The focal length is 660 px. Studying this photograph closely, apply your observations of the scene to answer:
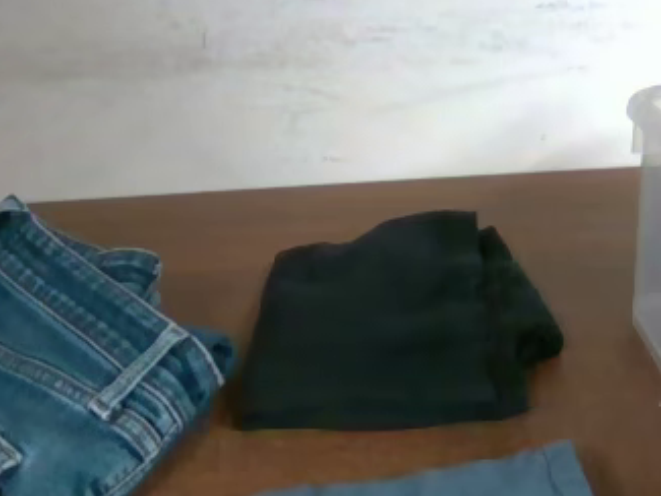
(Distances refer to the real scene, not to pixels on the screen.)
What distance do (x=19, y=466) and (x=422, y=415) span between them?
195mm

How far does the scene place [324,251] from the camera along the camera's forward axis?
48.0 cm

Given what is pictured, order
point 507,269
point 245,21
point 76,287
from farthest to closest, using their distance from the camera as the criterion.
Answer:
point 245,21, point 507,269, point 76,287

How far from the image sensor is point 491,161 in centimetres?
61.5

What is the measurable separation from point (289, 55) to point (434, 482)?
16.39 inches

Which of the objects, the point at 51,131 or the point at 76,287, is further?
the point at 51,131

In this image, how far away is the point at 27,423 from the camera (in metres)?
0.314

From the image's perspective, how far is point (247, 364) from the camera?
38.0 centimetres

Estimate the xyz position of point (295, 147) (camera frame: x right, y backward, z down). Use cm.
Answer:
(-3.2, -62.0, -9.2)

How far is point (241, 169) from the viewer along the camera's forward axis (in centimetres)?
63.5

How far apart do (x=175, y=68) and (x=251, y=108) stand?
0.074m

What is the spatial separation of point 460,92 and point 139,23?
284mm

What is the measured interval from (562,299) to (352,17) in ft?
0.971

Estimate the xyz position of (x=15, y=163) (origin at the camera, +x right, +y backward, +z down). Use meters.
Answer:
(-0.304, -0.646, -0.081)

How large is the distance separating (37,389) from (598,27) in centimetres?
50.4

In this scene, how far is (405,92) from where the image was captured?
1.940 feet

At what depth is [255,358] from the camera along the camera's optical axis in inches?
15.11

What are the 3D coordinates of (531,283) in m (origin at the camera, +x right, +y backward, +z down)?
(0.139, -0.451, 0.025)

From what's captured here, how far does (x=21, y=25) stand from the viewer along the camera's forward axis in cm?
58.6

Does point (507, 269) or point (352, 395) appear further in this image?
point (507, 269)

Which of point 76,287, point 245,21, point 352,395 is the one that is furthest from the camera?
point 245,21

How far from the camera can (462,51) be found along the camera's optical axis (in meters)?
0.573

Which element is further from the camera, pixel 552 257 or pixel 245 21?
pixel 245 21
